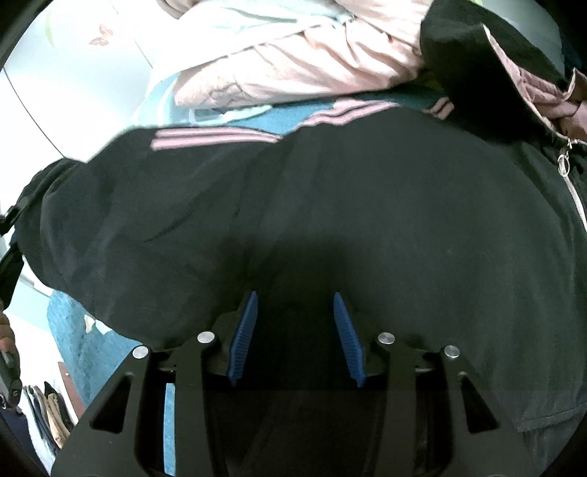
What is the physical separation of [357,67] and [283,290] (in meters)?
0.243

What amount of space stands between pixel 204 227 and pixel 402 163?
0.137 meters

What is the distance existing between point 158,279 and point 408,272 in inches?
5.88

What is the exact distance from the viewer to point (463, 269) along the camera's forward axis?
0.329 ft

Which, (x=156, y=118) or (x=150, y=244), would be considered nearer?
(x=150, y=244)

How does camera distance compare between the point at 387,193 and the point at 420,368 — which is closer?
the point at 420,368

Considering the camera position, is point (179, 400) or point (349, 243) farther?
point (349, 243)

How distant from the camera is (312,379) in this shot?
9.5 centimetres

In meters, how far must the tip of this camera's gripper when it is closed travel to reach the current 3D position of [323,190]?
0.070

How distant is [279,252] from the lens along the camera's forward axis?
0.426 ft

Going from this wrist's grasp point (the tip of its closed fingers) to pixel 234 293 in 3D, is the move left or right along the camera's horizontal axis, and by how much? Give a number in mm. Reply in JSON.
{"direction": "left", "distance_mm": 35}

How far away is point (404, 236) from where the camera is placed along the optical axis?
11.7 centimetres

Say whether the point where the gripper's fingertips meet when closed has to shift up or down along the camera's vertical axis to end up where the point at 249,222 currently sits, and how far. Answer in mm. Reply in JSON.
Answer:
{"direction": "up", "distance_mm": 48}

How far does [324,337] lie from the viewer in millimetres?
106

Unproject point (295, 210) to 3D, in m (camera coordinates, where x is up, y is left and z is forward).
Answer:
(0.018, -0.001, 0.137)

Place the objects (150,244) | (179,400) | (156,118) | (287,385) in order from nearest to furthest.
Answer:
(179,400) → (287,385) → (150,244) → (156,118)

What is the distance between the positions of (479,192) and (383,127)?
0.086 meters

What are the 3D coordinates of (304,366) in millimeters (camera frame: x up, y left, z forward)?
(-63, -6, 100)

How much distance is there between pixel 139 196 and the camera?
0.143 m

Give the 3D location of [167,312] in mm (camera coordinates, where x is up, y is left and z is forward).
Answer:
(-44, 76, 118)

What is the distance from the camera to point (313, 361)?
0.101m

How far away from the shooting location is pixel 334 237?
0.127 meters

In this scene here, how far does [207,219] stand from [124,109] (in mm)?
624

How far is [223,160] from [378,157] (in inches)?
4.37

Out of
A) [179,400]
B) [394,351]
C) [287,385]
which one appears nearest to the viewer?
[179,400]

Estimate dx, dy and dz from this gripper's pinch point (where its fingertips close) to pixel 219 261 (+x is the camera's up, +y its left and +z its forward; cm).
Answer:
(2.4, 4.6, 0.3)

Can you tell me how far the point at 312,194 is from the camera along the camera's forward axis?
0.140m
